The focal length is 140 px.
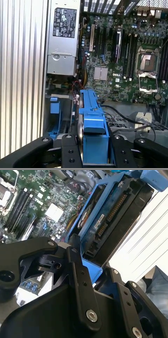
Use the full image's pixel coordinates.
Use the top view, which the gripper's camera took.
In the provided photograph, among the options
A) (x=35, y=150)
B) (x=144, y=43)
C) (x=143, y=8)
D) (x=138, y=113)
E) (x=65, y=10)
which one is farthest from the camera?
(x=144, y=43)

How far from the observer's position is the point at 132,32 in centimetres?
47.3

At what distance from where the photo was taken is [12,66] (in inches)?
19.79

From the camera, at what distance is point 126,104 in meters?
0.506

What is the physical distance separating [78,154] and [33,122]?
48.2 centimetres

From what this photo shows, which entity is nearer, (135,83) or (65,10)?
(65,10)

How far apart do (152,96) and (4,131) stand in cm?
57.0

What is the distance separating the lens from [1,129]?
20.28 inches

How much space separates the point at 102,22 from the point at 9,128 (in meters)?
0.516

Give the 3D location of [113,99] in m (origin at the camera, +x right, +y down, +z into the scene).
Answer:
(0.103, 0.054, 0.496)

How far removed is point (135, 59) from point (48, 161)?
0.453 m

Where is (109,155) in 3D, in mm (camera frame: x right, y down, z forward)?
(21, 60, 117)

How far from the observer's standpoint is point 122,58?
0.482 metres

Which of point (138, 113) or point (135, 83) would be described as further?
point (135, 83)

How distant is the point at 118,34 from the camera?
40.4 cm

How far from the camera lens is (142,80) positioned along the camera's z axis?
49.2cm

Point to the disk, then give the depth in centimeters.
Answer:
[93,129], 11.4 centimeters

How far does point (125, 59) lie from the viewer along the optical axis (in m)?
0.480
